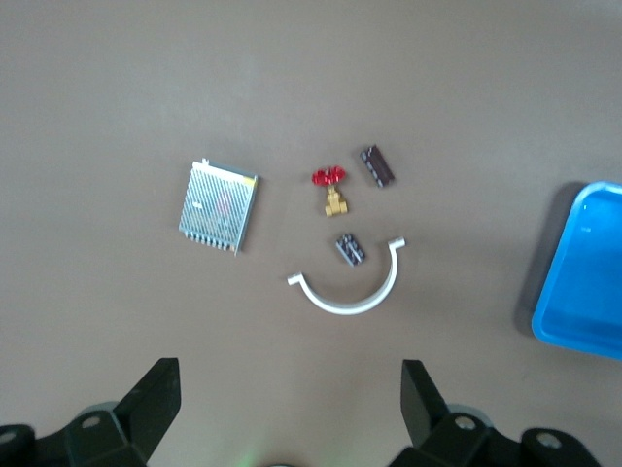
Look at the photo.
The spot at (x=362, y=294) has a depth from the camera of 0.638 metres.
The z-distance from the camera to the spot at (x=279, y=359) is 0.667 metres.
Along the camera's viewing axis, the spot at (x=51, y=139) is 0.619 metres out.
Between the spot at (x=138, y=377) and the spot at (x=535, y=132), the one that comes first in depth is the spot at (x=535, y=132).
The scene depth at the spot at (x=119, y=53) is 0.589 metres.
The spot at (x=369, y=92) is at a depth of 0.578 metres.
